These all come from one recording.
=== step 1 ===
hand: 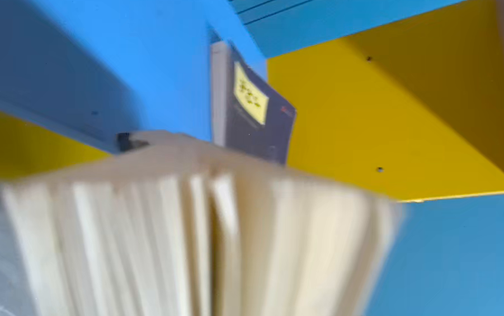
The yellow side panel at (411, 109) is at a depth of 47.9cm.
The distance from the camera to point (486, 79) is 46.3cm.
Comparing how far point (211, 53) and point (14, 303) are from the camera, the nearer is point (14, 303).
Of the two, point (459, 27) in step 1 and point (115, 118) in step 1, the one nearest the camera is point (115, 118) in step 1.
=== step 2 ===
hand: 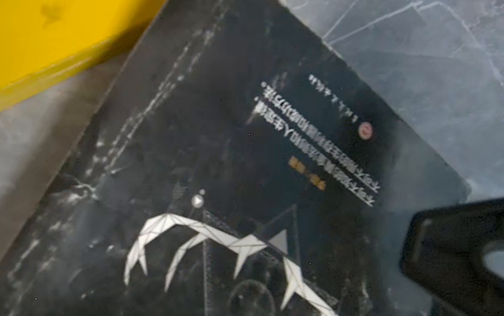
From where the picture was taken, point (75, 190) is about 9.9cm away.
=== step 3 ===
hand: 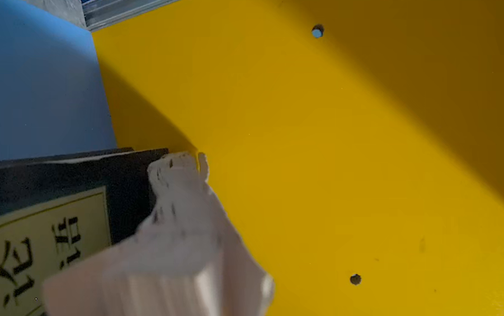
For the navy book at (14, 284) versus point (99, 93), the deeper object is point (99, 93).
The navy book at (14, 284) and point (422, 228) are 20.1cm apart.
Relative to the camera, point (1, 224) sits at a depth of 8.4cm.
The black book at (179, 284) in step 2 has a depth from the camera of 10.7cm.
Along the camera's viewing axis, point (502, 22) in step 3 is 21.2cm out.
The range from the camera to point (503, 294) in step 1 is 71.3cm.
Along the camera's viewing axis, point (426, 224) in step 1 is 77.9cm out.
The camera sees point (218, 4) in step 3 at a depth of 22.0cm.
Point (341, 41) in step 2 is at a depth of 20.8cm.
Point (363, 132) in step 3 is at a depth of 21.9cm.
